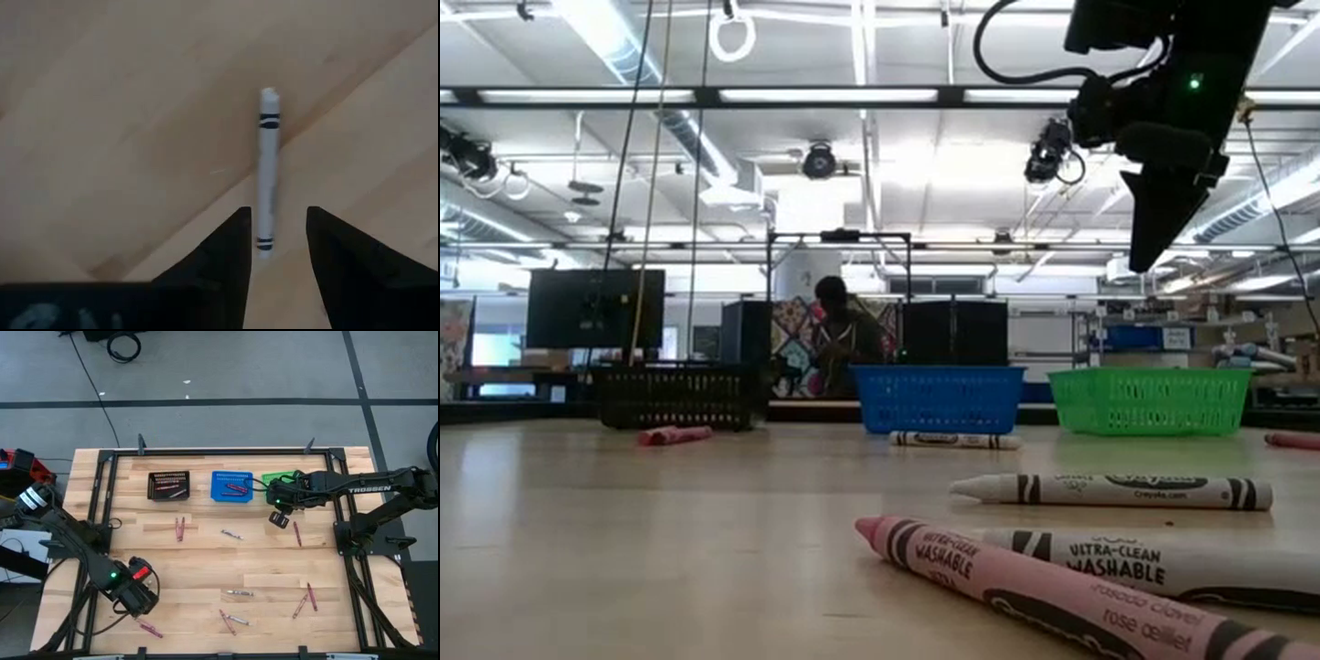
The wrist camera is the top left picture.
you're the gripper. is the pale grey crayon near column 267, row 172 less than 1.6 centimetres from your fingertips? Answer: no
